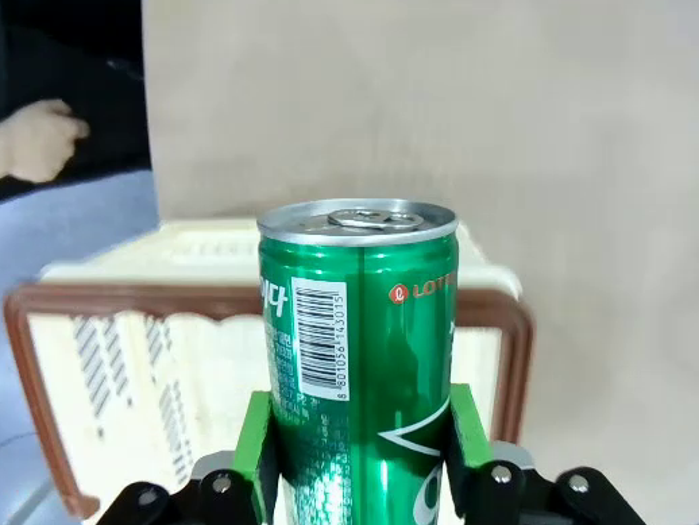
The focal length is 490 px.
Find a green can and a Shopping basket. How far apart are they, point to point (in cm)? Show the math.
Green can: at (359, 342), depth ≈ 10.9 cm
Shopping basket: at (41, 355), depth ≈ 21.8 cm
Gap in the image plane ≈ 17.1 cm
Depth gap = 21.8 - 10.9 = 10.9 cm
Distance = √(gap in the image plane² + depth gap²) = √(17.1² + 10.9²) = 20.3 cm
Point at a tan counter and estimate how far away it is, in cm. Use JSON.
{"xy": [474, 111], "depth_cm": 34.9}
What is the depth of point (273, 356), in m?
0.121
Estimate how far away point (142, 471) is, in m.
0.324
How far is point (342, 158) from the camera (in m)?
0.368
